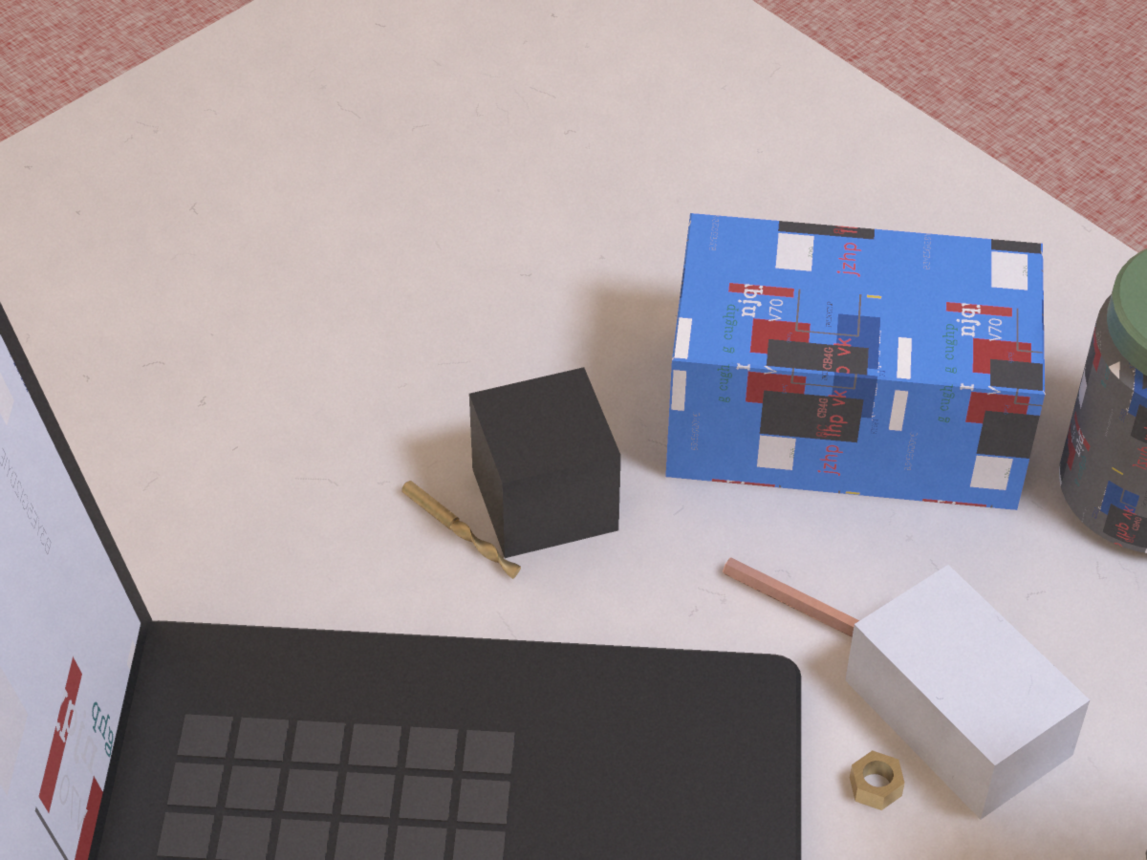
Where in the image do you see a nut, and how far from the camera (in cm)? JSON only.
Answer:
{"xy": [880, 768], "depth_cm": 78.6}

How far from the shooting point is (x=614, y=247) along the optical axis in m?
0.95

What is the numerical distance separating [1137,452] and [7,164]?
478mm

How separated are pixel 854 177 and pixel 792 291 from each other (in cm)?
15.0

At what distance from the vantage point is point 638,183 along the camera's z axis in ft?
3.19

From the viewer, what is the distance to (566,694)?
79.5 centimetres

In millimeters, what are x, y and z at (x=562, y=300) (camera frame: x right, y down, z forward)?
(-4, -51, 930)

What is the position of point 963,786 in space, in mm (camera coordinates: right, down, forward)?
(129, 118, 778)

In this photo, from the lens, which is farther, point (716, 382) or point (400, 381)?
point (400, 381)

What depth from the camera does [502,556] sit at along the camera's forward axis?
0.85 meters

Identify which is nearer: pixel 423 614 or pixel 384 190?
pixel 423 614

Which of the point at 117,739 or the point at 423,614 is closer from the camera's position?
the point at 117,739

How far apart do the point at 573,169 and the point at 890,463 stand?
210 millimetres

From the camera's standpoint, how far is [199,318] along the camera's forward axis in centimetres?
92.3

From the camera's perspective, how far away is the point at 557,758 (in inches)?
30.67

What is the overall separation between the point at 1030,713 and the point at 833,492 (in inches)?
5.26

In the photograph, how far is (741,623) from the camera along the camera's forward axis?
829 mm

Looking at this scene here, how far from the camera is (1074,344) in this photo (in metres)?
0.92
